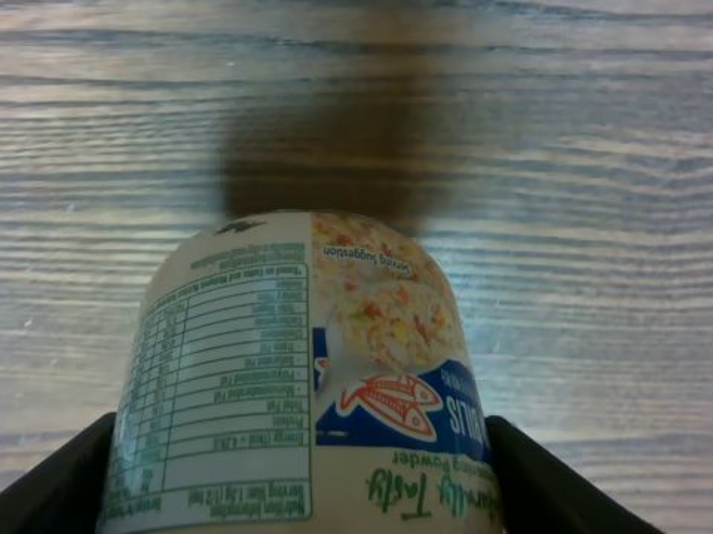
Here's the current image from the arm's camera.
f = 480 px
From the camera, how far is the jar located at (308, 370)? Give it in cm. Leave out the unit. 6.4
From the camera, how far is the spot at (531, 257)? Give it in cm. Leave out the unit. 13.2
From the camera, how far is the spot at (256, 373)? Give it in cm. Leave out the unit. 6.4
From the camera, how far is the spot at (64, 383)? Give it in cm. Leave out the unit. 16.3
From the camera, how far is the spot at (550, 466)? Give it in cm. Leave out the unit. 6.9
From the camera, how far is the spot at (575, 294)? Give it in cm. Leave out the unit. 13.7
